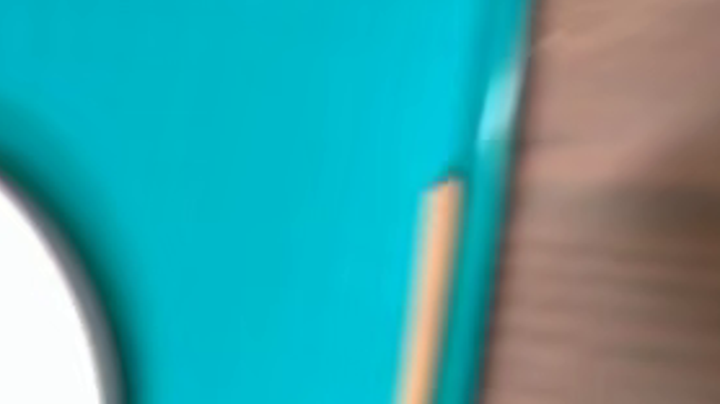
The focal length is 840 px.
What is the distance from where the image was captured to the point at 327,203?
25.9 cm

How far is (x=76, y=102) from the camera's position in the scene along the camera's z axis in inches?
11.57

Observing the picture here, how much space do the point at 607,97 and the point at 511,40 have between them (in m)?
0.030

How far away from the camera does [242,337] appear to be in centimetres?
27.9

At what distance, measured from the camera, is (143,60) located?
0.280 metres

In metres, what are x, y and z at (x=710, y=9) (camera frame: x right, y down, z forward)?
(0.090, -0.049, 0.206)

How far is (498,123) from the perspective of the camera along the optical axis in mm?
227

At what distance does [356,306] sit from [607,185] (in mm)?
85

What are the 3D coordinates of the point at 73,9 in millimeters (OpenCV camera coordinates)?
(-94, -64, 288)

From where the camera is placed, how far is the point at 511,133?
0.231 m

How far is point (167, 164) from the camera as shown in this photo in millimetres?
282

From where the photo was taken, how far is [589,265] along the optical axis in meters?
0.229

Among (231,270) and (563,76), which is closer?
(563,76)

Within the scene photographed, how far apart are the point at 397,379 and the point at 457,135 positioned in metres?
0.077

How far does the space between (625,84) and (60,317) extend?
20.4 cm

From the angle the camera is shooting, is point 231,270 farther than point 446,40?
Yes

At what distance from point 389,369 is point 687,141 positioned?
11.1 centimetres

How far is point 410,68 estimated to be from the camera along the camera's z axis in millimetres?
241

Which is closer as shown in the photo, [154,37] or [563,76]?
[563,76]

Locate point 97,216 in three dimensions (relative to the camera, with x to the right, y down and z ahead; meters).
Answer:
(-0.089, 0.005, 0.297)

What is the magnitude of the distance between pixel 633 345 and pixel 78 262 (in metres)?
0.190
